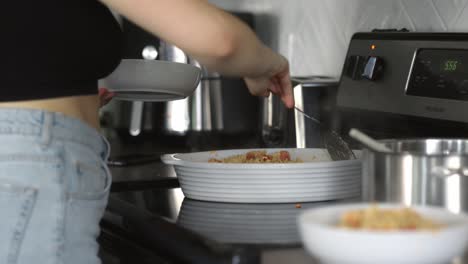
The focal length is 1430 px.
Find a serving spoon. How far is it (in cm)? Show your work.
Pixel: (331, 140)
Edges: (296, 106), (349, 159)
Apparent size = √((349 - 296)² + (159 - 106)²) = 75 px
Real size ≈ 14.0 cm
Distance = focal length × real size / apparent size = 1430 × 14.0 / 75 = 266.9 cm
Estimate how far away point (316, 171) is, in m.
2.522
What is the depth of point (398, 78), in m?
2.887
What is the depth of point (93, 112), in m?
2.362
